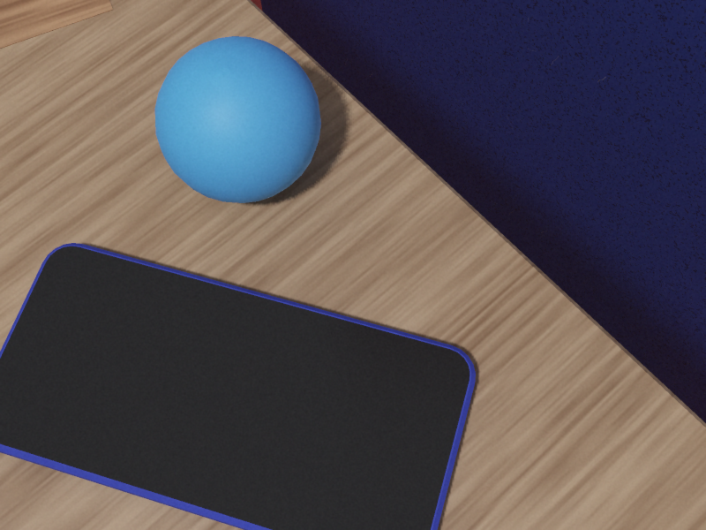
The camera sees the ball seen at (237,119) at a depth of 279 millimetres.
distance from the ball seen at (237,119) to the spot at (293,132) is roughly 19 millimetres
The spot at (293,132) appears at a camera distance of 288 millimetres.
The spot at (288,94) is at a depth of 286 millimetres.
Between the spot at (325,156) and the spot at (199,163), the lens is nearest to the spot at (199,163).
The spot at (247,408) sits 287 millimetres from the camera.
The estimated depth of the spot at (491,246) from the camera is 316 millimetres.
